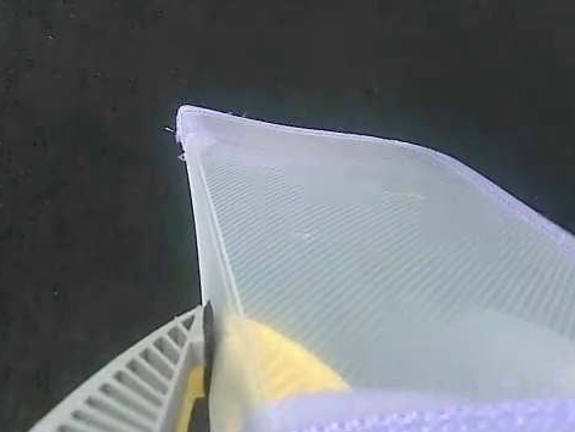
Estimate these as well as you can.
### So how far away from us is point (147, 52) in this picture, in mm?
264 millimeters.

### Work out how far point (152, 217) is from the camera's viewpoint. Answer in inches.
10.1 inches.

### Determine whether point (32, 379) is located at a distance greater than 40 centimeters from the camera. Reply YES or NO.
NO.

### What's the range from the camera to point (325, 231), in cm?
22.4 centimeters.

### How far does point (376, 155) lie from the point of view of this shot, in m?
0.272 meters.

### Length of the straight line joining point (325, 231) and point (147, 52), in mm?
124 millimeters.

